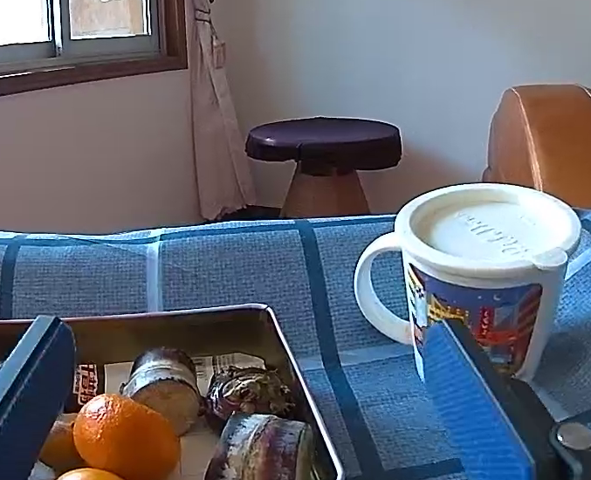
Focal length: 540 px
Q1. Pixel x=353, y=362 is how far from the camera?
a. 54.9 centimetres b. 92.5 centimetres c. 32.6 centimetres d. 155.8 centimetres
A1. c. 32.6 centimetres

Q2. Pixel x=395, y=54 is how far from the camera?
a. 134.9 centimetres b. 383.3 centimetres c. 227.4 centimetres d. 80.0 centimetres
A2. c. 227.4 centimetres

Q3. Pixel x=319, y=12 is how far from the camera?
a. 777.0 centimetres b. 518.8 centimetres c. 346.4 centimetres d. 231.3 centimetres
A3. d. 231.3 centimetres

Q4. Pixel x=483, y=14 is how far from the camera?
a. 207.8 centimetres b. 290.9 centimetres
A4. a. 207.8 centimetres

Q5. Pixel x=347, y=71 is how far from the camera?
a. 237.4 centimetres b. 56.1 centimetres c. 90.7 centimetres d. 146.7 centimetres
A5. a. 237.4 centimetres

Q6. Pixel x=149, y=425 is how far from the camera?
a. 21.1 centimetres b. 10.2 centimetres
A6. a. 21.1 centimetres

